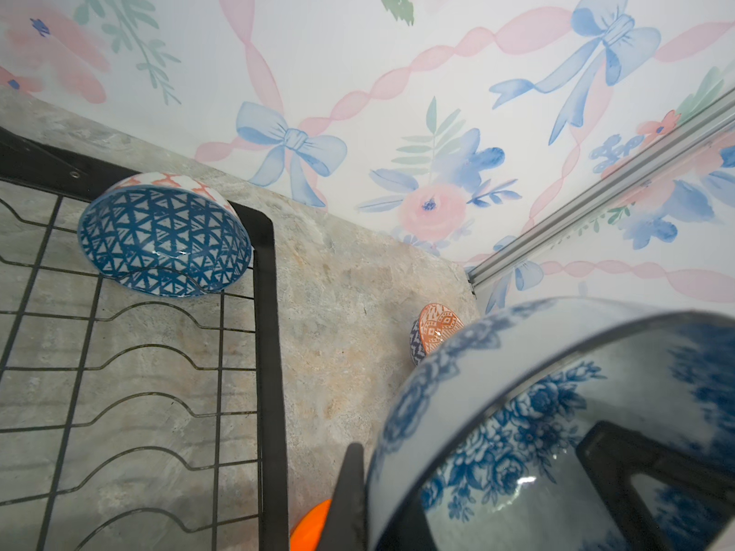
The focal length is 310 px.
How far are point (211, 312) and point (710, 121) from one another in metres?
0.738

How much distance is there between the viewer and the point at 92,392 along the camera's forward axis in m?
0.232

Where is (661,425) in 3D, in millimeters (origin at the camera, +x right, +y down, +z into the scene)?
(99, 47, 100)

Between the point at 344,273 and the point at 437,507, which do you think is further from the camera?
the point at 344,273

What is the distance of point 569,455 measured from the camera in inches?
4.64

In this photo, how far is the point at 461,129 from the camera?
0.443 m

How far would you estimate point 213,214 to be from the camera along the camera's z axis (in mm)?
289

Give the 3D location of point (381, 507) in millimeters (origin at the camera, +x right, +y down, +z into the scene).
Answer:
(3, 45, 63)

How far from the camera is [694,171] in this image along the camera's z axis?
1.585 feet

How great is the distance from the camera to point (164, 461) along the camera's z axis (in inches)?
9.34

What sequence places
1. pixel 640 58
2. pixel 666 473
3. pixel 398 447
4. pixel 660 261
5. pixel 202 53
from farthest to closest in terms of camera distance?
pixel 660 261
pixel 640 58
pixel 202 53
pixel 666 473
pixel 398 447

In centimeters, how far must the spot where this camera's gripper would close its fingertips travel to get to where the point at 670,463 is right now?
9.5

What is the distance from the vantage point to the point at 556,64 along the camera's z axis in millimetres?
390

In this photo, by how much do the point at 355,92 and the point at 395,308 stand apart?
28.6cm

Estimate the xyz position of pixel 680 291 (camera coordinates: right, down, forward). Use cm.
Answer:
(48.2, 2.3, 46.3)

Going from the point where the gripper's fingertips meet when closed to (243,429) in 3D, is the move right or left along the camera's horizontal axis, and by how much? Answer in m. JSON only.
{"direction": "left", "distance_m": 0.114}

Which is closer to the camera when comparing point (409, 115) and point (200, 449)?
point (200, 449)

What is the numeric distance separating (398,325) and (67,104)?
0.462m

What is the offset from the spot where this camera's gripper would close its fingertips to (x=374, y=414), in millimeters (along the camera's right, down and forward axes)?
(8, 106, 278)

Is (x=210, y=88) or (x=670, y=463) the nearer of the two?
(x=670, y=463)

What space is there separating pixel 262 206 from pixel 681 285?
0.636 meters

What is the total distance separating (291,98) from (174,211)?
192 mm

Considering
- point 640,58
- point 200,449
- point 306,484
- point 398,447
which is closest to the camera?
point 398,447

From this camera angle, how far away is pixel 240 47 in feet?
1.079

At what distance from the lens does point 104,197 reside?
21.4cm

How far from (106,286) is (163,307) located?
1.77 inches

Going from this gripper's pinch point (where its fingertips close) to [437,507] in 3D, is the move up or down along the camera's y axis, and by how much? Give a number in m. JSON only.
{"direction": "down", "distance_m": 0.026}
